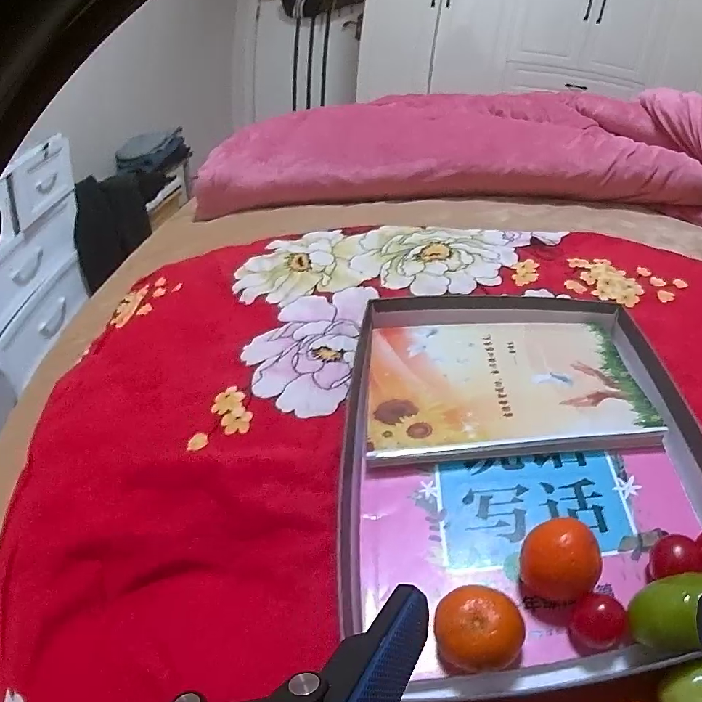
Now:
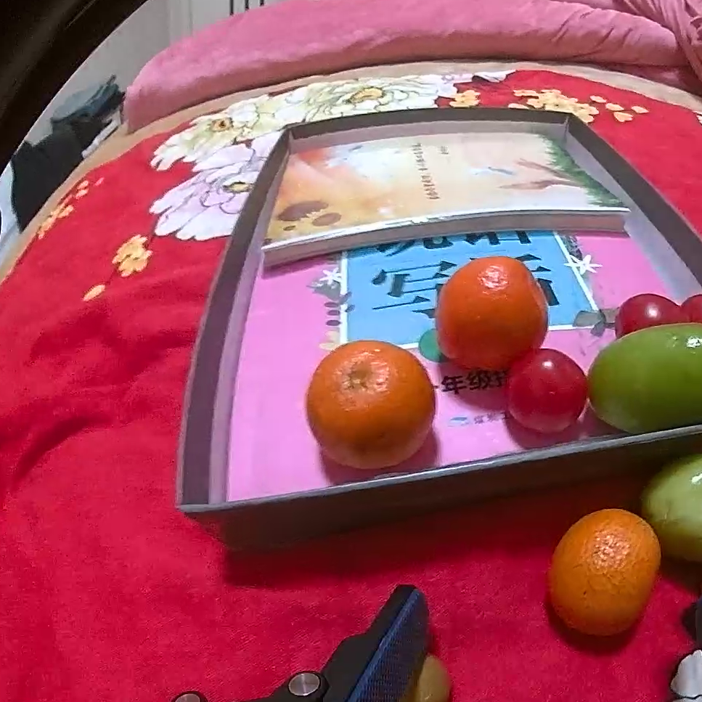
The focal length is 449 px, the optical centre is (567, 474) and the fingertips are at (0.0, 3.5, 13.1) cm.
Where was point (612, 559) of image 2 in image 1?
out of view
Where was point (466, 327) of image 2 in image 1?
[546, 577]
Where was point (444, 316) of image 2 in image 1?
[526, 563]
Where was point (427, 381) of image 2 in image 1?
[519, 618]
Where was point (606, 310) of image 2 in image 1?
[643, 534]
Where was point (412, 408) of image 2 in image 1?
[512, 641]
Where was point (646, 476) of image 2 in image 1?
[662, 673]
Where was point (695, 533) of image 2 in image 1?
out of view
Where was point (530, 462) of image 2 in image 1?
[587, 684]
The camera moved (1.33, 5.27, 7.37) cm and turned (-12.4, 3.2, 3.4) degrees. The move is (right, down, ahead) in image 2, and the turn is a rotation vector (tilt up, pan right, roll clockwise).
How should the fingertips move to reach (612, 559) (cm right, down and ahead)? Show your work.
Match in image 1: out of view, so can't triangulate
Estimated depth ≈ 12.6 cm
Right of the camera = (x - centre x) × depth / focal length = (612 - 567) × 12.6 / 449 = 1.3 cm
Down from the camera = (y - centre y) × depth / focal length = (559 - 474) × 12.6 / 449 = 2.4 cm
From the fingertips = (right, down, depth) - fingertips = (1.3, 2.4, 12.6) - (0.0, 3.5, 13.1) = (1.3, -1.1, -0.5) cm
Between the fingers? maybe
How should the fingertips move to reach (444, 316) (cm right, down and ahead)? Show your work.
Match in image 1: (526, 563)
Lens distortion: too large to triangulate
Estimated depth ≈ 14.3 cm
Right of the camera ≈ -4.2 cm
Down from the camera ≈ -5.4 cm
From the fingertips = (right, down, depth) - fingertips = (-4.2, -5.4, 14.3) - (0.0, 3.5, 13.1) = (-4.2, -8.9, 1.2) cm
Between the fingers? no
